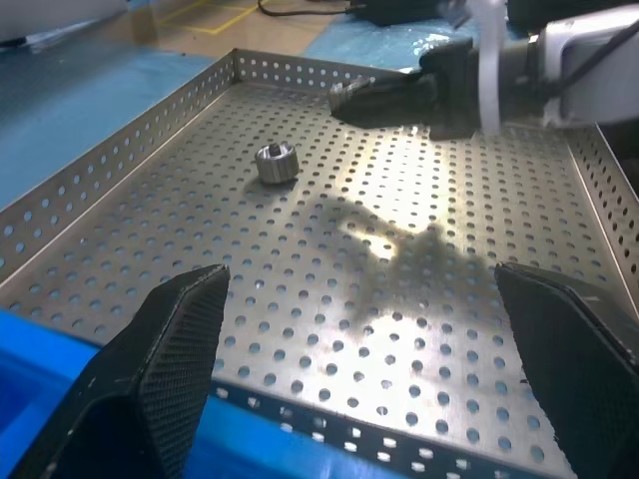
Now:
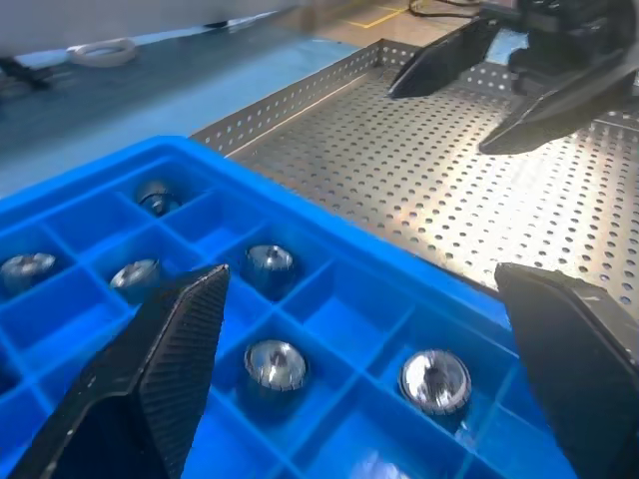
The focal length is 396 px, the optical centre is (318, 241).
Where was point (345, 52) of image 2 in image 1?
[194, 69]
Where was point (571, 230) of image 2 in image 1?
hidden
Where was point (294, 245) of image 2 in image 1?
hidden
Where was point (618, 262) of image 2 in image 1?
hidden
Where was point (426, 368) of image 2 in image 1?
out of view
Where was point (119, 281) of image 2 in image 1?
out of view
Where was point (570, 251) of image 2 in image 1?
hidden
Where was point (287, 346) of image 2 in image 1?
out of view
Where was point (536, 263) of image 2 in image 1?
[489, 334]
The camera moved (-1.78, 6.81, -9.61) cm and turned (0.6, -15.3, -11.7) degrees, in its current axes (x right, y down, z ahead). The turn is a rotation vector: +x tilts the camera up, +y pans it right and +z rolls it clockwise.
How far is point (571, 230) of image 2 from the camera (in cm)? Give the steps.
Match in image 1: hidden, so can't triangulate
Estimated depth ≈ 33.0 cm
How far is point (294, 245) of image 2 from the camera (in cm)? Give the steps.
Match in image 1: hidden, so can't triangulate
Estimated depth ≈ 26.6 cm
